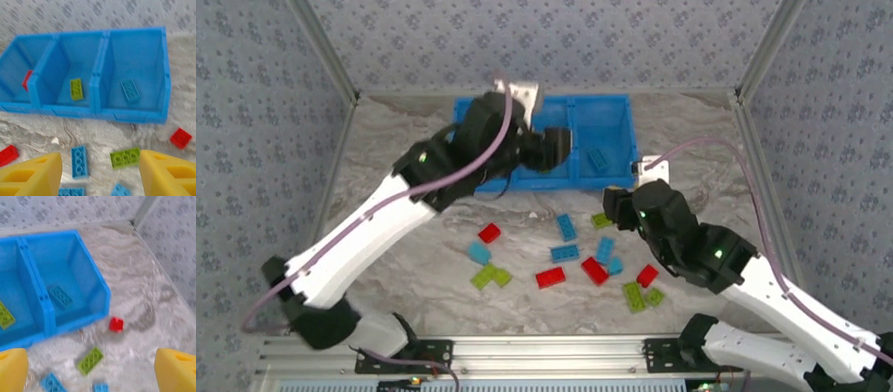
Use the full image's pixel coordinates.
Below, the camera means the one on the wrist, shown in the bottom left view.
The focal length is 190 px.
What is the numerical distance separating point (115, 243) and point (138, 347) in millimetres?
383

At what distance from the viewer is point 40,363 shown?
1.392 feet

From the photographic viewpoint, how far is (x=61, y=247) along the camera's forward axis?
0.52 m

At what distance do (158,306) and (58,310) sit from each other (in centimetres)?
32.6

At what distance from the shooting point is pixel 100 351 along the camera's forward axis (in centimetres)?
46.5

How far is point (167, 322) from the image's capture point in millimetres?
609

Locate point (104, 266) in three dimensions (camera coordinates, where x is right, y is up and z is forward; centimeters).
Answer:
(2.0, 9.2, 63.3)

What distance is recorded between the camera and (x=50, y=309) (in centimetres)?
37.3

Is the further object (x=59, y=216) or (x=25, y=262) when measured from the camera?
(x=59, y=216)

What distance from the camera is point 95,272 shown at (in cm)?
46.4

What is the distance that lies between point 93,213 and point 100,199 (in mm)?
60

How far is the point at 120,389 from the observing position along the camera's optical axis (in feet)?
1.51

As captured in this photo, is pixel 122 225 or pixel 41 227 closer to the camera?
pixel 41 227

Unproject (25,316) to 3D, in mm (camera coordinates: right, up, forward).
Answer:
(-176, -55, 456)

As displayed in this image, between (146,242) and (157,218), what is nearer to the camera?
(157,218)

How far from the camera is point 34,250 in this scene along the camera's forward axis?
18.95 inches

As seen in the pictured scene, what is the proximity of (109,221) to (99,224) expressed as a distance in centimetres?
5.8
